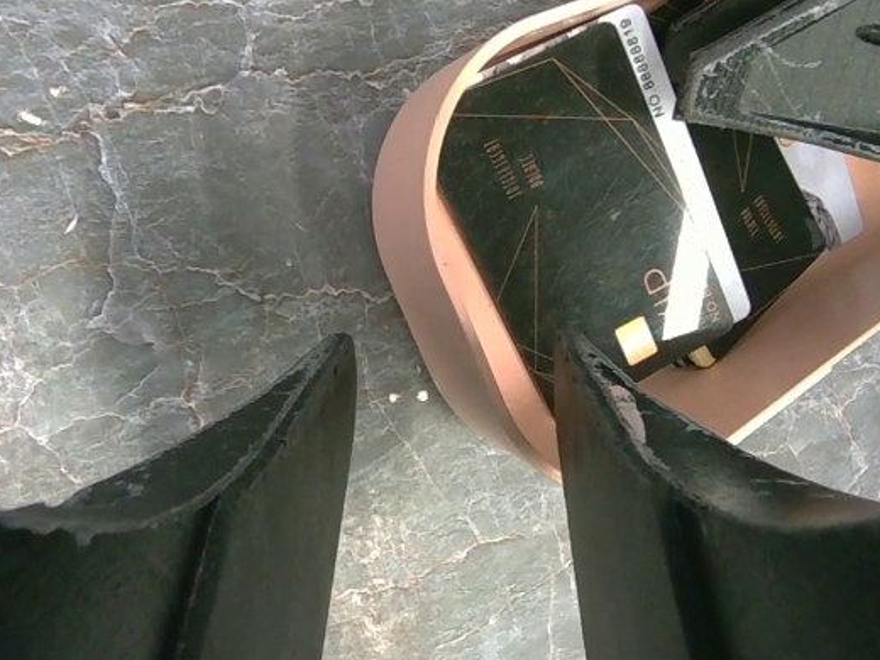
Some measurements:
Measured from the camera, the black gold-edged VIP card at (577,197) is 17.3 cm away.
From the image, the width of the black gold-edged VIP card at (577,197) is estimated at 6.1 cm.
